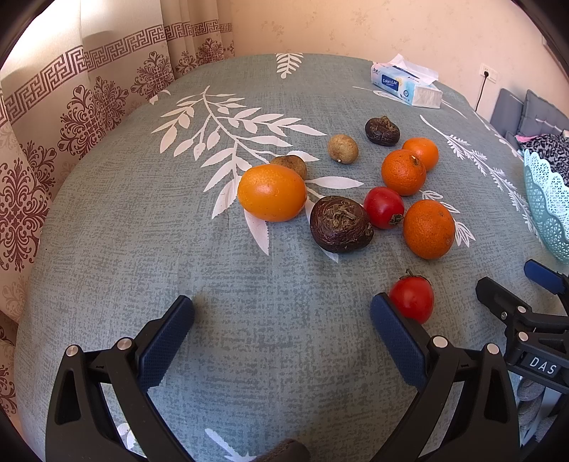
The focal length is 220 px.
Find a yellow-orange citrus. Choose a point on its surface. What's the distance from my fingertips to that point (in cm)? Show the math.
Where the fingertips would meet: at (281, 291), depth ≈ 13.1 cm
Yellow-orange citrus: at (271, 192), depth ≈ 12.5 cm
Ahead = object depth − fingertip depth = 12.5 − 13.1 = -0.6 cm
Right of the fingertips ≈ -0.6 cm
Down from the fingertips ≈ -5.9 cm
Total distance = √(ahead² + right² + down²) = √((-0.6)² + (-0.6)² + (-5.9)²) = 6.0 cm
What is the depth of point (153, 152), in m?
0.195
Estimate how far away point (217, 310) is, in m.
0.109
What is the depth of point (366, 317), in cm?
10.5
